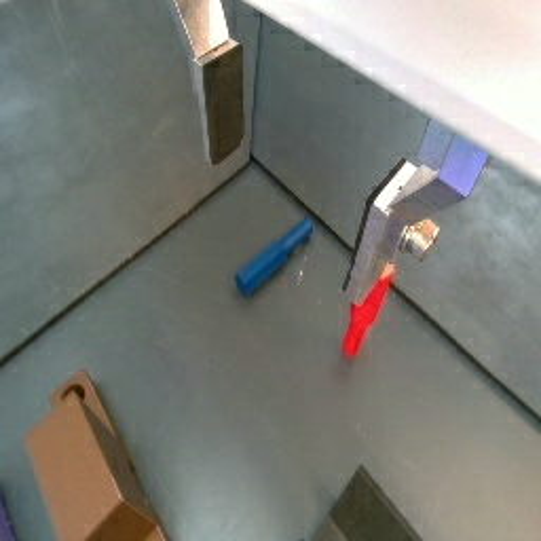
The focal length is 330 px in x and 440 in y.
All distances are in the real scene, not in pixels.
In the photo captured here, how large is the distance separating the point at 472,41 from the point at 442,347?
30.6cm

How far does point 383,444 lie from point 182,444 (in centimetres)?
17.0

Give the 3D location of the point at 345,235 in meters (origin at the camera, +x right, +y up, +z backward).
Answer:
(0.093, 0.032, -0.377)

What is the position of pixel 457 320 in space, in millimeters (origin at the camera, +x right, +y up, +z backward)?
(187, -34, -317)

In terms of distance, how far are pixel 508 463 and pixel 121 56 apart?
467mm

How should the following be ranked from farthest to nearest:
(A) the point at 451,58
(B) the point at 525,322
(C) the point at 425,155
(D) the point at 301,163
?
(D) the point at 301,163, (B) the point at 525,322, (C) the point at 425,155, (A) the point at 451,58

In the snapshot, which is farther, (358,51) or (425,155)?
(425,155)

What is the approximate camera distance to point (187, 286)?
35.4 cm

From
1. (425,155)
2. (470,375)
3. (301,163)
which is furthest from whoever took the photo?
(301,163)

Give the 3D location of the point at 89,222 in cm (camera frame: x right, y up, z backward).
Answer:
(-18.1, 3.9, -34.1)

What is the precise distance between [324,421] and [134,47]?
348mm

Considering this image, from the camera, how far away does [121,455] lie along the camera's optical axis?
0.234 m

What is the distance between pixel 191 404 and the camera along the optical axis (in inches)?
11.60

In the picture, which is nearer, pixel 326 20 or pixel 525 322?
pixel 326 20

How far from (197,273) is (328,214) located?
0.159 m

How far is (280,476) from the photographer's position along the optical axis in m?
0.268

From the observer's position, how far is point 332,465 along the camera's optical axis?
0.272m

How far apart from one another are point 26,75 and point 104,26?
0.277 ft

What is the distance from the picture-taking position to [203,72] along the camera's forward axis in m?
0.151

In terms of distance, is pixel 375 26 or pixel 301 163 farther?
pixel 301 163

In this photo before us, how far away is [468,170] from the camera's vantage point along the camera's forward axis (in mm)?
91

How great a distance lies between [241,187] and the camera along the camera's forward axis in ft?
1.399

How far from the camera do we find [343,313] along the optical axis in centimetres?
34.0
